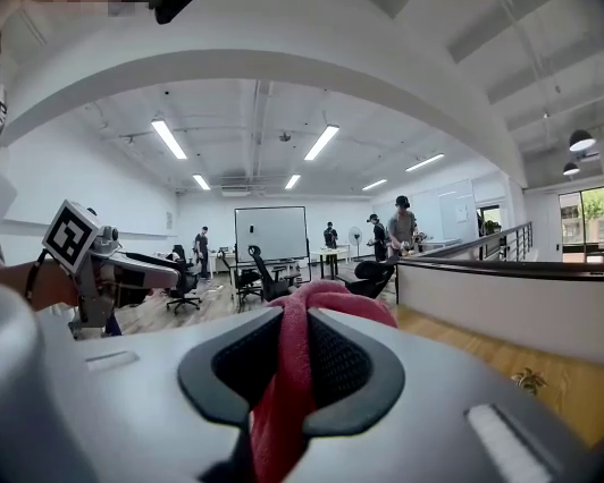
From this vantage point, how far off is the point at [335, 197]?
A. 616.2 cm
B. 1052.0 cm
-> A
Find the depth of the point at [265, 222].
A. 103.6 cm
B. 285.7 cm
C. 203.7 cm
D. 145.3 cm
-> B
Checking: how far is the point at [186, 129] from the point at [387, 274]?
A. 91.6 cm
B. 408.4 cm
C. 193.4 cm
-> B
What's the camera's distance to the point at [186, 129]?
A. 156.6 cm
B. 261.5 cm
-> B
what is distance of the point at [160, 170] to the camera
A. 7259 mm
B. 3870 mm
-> B
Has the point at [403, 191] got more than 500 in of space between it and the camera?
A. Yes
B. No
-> B
